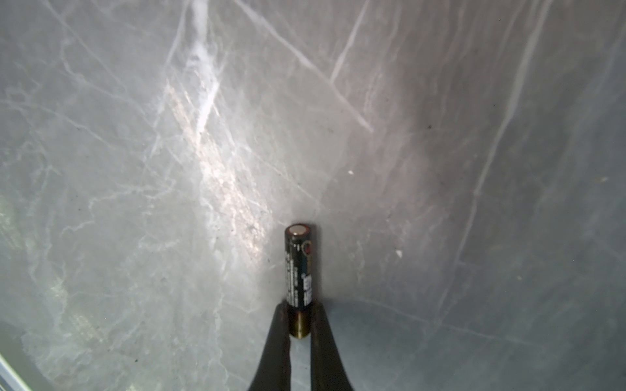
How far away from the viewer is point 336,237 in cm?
8.7

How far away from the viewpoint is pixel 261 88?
0.07m

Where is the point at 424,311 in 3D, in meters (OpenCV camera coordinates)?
(0.050, 0.048, 0.092)

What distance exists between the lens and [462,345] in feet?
0.31

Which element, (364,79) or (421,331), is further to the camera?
(421,331)

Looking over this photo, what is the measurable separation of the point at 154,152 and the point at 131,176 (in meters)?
0.01

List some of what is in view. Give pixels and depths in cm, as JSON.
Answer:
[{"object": "grey table", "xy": [136, 169], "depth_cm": 8.6}]

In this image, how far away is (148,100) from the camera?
0.08 m

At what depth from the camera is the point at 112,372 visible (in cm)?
11.6

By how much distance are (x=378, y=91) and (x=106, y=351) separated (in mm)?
171

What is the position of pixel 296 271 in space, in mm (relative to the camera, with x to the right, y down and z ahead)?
(-3, 29, 84)

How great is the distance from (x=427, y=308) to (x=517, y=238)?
0.137ft

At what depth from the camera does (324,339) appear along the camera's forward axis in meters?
0.07

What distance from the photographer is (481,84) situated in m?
0.07

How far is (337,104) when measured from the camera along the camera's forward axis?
0.07 metres

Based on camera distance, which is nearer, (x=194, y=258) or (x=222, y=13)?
(x=222, y=13)

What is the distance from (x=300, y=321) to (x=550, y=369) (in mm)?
110
